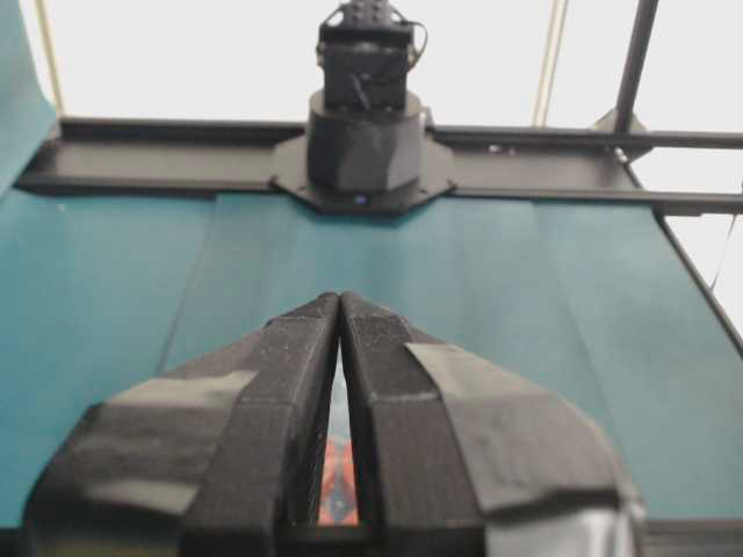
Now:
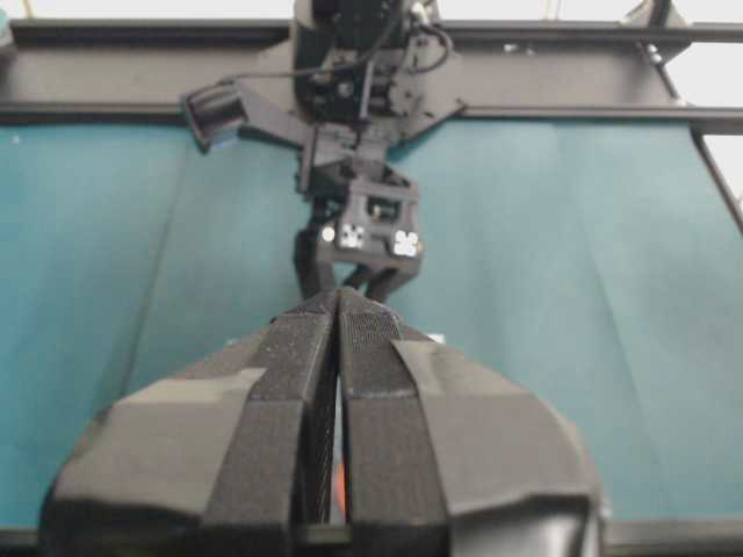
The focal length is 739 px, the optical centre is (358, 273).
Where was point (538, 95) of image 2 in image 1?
[519, 183]
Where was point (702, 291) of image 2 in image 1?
[664, 329]
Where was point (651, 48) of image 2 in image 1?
[618, 150]
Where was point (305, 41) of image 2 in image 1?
[318, 126]
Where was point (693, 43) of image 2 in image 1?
[654, 147]
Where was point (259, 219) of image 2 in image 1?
[273, 269]
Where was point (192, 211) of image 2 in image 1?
[214, 262]
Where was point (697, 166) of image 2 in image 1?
[658, 237]
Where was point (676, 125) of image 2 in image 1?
[639, 207]
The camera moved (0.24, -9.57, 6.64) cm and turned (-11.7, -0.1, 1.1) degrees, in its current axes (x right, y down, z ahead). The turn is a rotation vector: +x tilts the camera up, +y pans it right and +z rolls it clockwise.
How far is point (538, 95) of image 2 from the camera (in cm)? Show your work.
Match in image 1: (519, 183)
Lens distortion: small
Without the rotation = (519, 183) rotated by (11.7, 0.1, -1.1) degrees = (525, 20)
Shift in y = 20 - 95 = -75 px
Pixels from centre = 20 - 273 = -253 px
Depth = (focal length × move down - pixels from centre × move ahead) / shift = (739 × (-9.57) - (-253) × 6.64) / (-75) = (-7072.23 - (-1679.92)) / (-75) = -5392.31 / (-75) = 71.9 cm
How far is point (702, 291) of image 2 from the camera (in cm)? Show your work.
Match in image 1: (664, 329)
Lens distortion: small
Without the rotation = (664, 329) rotated by (11.7, 0.1, -1.1) degrees = (667, 171)
Shift in y = 171 - 291 = -120 px
Pixels from centre = 171 - 273 = -102 px
Depth = (focal length × move down - pixels from centre × move ahead) / shift = (739 × (-9.57) - (-102) × 6.64) / (-120) = (-7072.23 - (-677.28)) / (-120) = -6394.95 / (-120) = 53.3 cm
